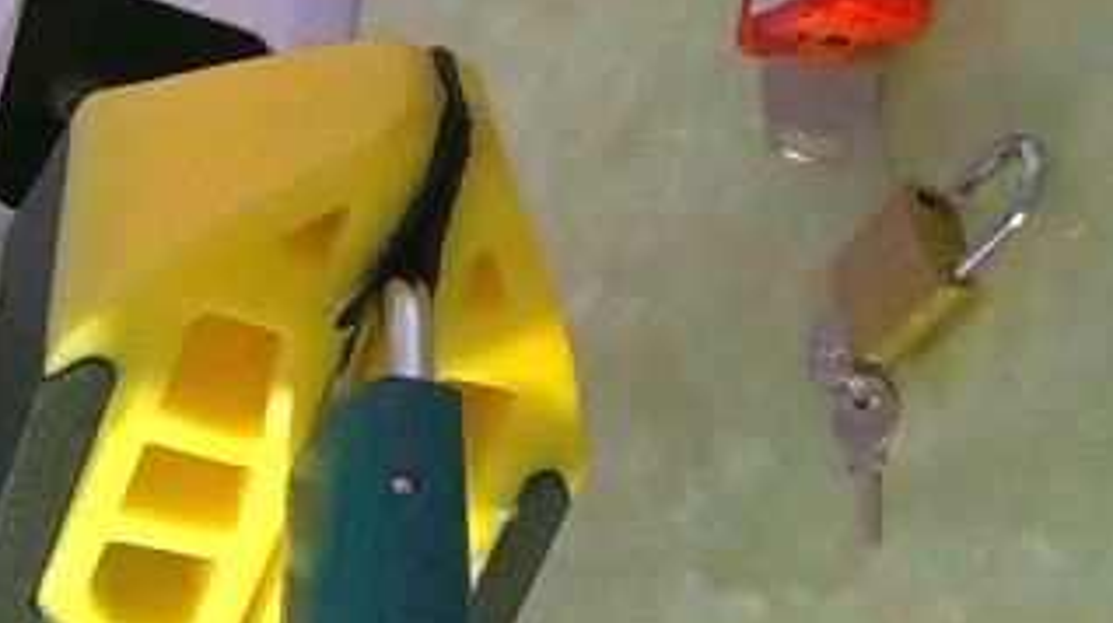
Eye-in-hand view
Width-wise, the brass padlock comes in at 2.0 cm.
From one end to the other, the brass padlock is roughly 4.6 cm.
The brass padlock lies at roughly 24.3 cm from the camera.
